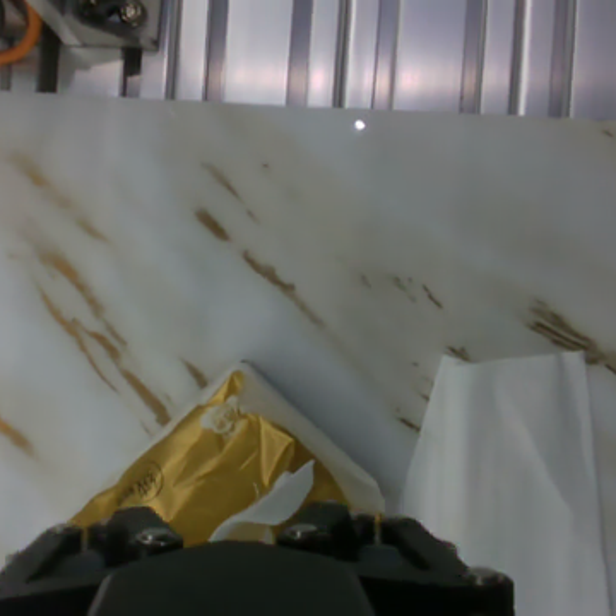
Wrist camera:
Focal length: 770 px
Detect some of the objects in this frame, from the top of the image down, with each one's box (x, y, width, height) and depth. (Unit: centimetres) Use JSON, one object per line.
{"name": "white paper tissue", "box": [402, 352, 209, 264], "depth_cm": 34.4}
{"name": "gold tissue packet", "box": [72, 363, 311, 183], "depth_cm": 32.0}

